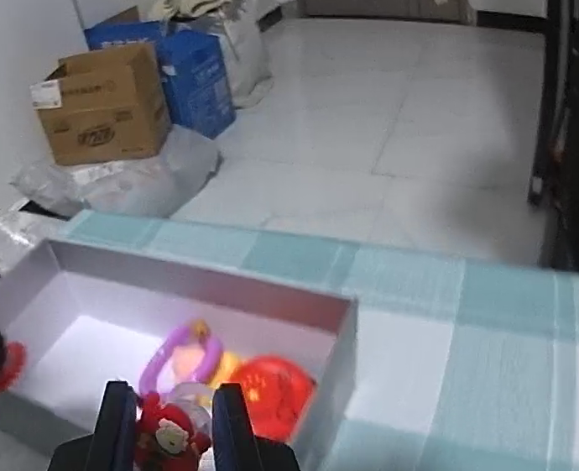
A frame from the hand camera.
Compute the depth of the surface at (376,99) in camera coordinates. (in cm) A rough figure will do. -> 156
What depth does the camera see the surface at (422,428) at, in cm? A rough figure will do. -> 23
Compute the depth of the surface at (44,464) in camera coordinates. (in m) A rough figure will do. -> 0.22
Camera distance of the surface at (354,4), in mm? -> 2354
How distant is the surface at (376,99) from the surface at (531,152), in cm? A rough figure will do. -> 52
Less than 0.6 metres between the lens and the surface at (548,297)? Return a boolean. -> true
